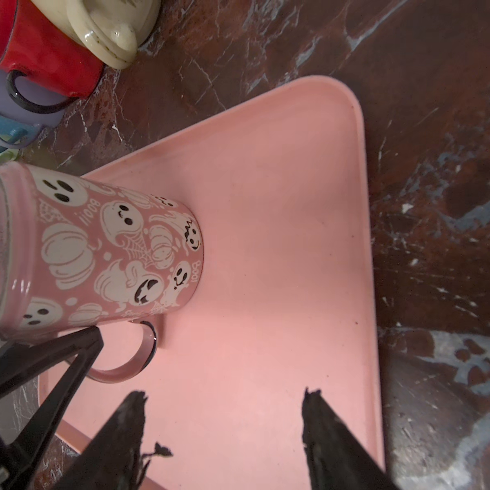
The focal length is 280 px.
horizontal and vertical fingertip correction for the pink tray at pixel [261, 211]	0.025 m right; 0.027 m up.
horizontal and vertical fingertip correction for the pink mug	0.062 m left; 0.025 m up.
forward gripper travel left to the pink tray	0.107 m.
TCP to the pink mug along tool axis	0.063 m.
